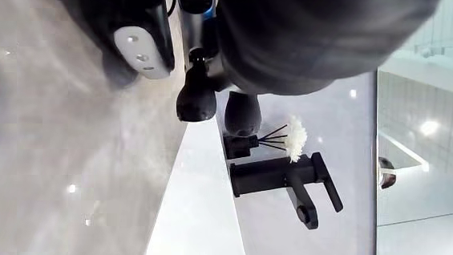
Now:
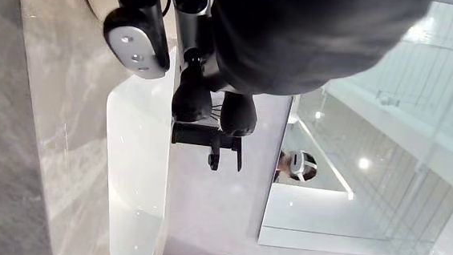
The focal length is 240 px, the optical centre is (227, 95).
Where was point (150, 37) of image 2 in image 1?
on the gripper
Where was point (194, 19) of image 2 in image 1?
on the gripper
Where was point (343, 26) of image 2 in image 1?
on the gripper
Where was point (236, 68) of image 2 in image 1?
on the gripper
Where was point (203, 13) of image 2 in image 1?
moved
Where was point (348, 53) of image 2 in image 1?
on the gripper
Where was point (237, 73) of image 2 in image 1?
on the gripper
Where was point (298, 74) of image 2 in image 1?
on the gripper
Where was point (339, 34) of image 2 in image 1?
on the gripper
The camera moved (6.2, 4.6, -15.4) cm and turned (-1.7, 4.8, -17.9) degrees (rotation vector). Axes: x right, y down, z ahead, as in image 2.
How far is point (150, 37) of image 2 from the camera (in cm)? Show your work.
Same point in image 1: it moves with the camera, so can't triangulate
Depth by eye ≈ 9.0 cm
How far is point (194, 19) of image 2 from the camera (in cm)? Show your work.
Same point in image 1: it moves with the camera, so can't triangulate
Depth by eye ≈ 10.2 cm
